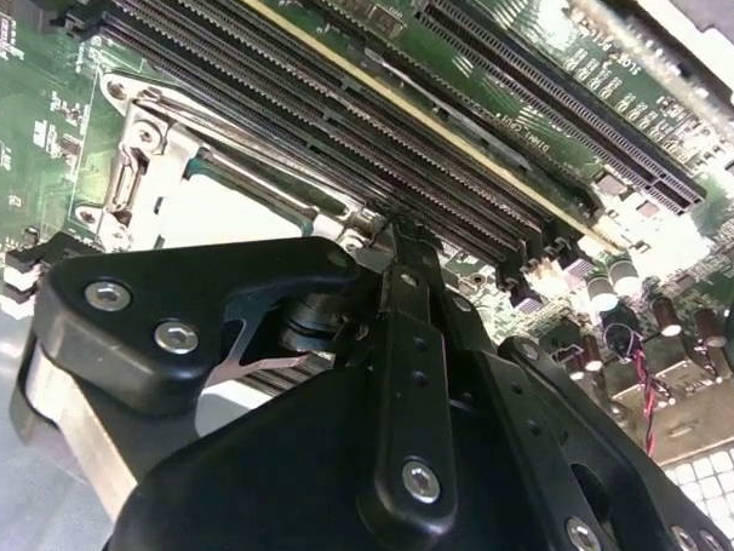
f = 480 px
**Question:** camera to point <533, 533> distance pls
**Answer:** About 0.064 meters.

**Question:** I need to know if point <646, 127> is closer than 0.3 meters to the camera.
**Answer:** yes

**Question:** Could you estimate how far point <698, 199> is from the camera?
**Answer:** I'd say 0.124 meters.

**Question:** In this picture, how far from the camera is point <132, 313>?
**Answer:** Somewhere near 0.071 meters.

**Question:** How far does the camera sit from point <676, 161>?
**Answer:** Estimated at 0.126 meters.

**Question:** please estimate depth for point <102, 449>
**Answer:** The depth is 0.065 meters.

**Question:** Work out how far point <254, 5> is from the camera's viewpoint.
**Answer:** Maybe 0.113 meters.

